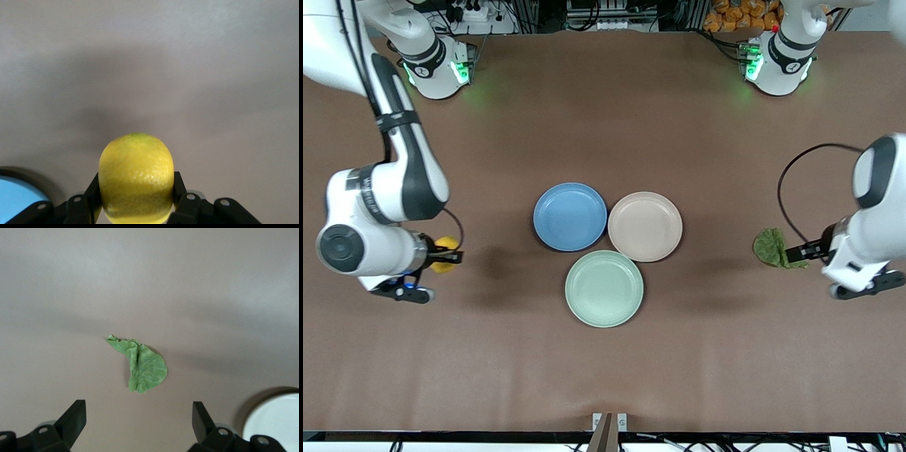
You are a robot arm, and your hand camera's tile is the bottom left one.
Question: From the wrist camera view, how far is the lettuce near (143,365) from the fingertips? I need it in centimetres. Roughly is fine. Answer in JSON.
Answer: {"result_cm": 22}

